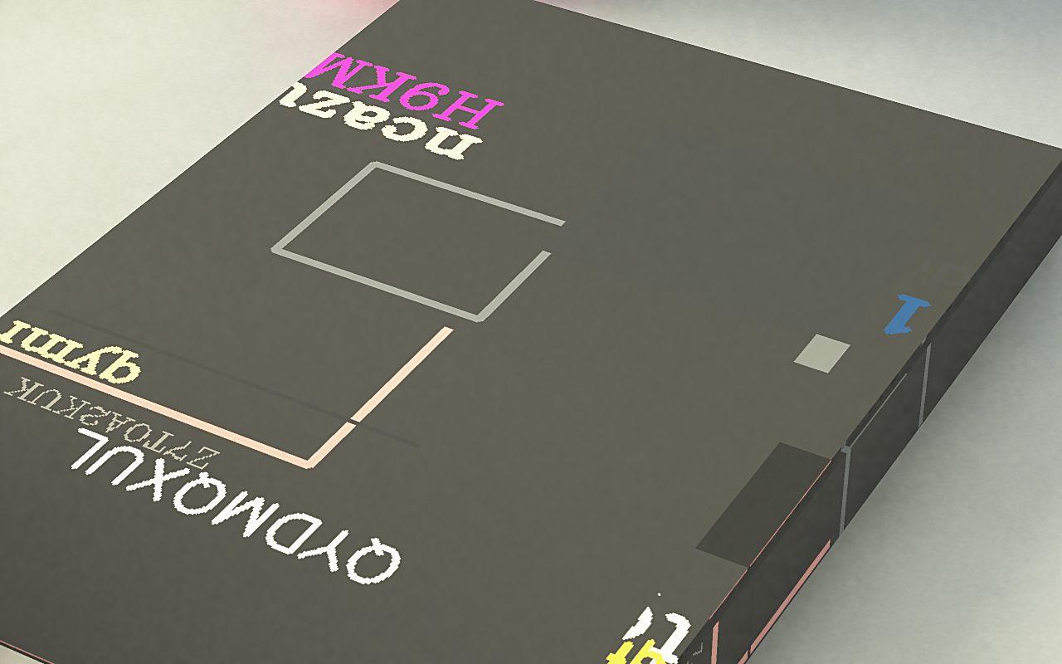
Of the surface at column 1058, row 215 and the surface at column 411, row 496, the one nearer the lens is the surface at column 411, row 496.
Along the camera's viewing axis, the surface at column 931, row 46 is 56.9 centimetres out.
In the real scene, the surface at column 411, row 496 and the surface at column 693, row 643 are separated by 5.4 centimetres, point to point.
Measured in 3D, the distance from the surface at column 213, row 375 to the surface at column 945, row 324 is 12.6 centimetres.
The surface at column 1058, row 215 and the surface at column 931, row 46 sit about 7.8 centimetres from each other.
